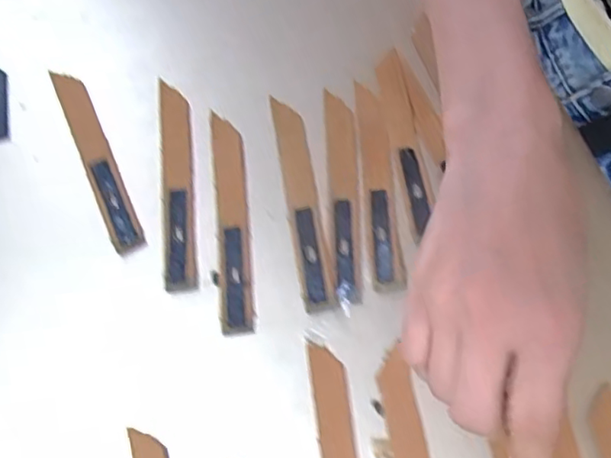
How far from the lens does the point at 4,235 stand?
1.082 ft

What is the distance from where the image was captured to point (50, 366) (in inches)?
11.97

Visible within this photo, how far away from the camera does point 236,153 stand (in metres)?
0.341

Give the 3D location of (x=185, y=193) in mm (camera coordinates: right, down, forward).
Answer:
(-66, -20, 332)

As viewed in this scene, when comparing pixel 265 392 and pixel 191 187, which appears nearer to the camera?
pixel 265 392

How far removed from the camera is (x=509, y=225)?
0.225m

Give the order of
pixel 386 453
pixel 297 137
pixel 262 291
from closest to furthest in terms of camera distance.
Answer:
pixel 386 453, pixel 262 291, pixel 297 137

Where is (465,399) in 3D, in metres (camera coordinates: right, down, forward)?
(0.061, 0.065, 0.226)

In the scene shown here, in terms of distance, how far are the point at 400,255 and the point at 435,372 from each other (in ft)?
0.268

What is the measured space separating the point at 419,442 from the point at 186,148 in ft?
0.664

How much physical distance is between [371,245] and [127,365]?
5.35 inches

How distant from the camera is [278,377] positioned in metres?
0.296

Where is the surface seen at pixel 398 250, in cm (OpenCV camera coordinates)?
(4.9, 1.1, 30.9)

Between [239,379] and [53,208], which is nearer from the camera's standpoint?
[239,379]

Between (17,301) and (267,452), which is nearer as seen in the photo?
(267,452)

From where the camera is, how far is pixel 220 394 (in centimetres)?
29.6

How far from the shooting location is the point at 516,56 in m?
0.245

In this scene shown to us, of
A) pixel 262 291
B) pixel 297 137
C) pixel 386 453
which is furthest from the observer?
pixel 297 137

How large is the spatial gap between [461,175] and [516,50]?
2.35 inches

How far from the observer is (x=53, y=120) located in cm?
35.2

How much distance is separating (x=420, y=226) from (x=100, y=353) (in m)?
0.175

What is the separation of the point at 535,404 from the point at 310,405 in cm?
11.3

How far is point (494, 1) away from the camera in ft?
0.890
